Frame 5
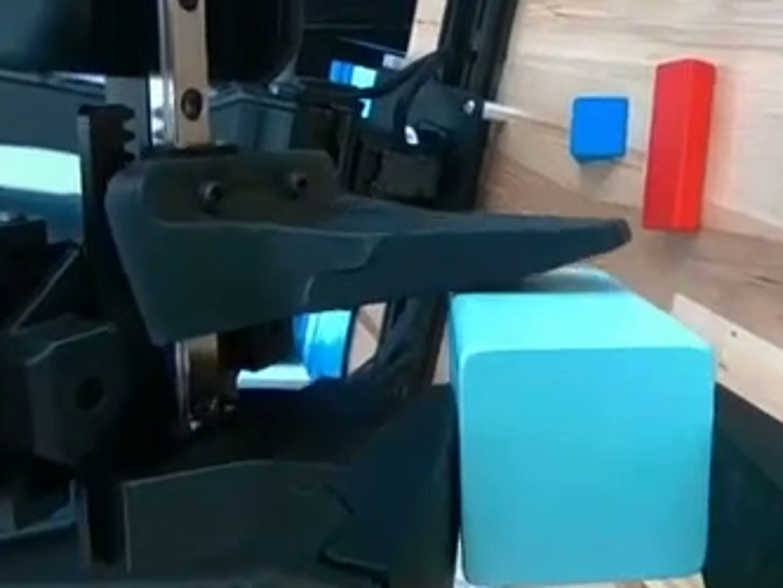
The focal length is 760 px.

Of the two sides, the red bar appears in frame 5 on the right.
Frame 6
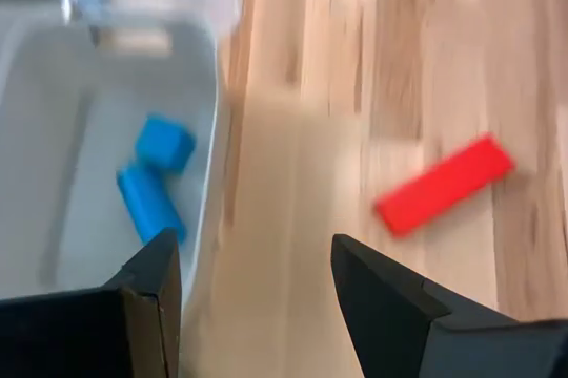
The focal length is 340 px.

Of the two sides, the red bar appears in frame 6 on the right.
